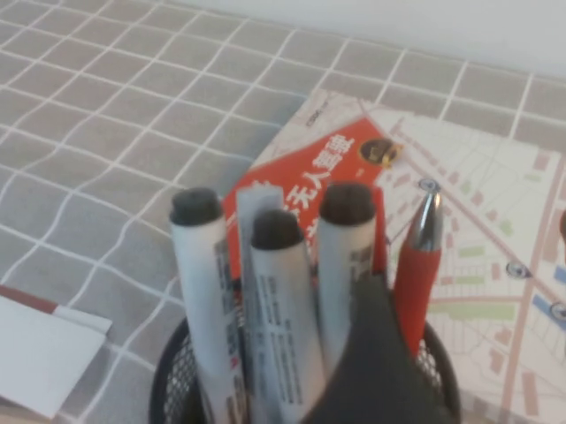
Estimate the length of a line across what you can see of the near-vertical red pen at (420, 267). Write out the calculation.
Physical span ≈ 1.1 cm
Edges: (398, 262), (437, 271)
Apparent span = sqrt((437 - 398)^2 + (271 - 262)^2) = 40 px
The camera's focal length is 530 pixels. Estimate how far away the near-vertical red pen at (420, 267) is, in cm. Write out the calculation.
Depth = focal length * physical span / apparent span = 530 * 1.1 / 40 = 14.6 cm
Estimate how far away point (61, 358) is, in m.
0.281
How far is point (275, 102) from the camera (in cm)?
41.7
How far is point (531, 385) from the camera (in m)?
0.241
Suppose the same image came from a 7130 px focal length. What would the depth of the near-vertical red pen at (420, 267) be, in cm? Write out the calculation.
Depth = focal length * physical span / apparent span = 7130 * 1.1 / 40 = 196.1 cm
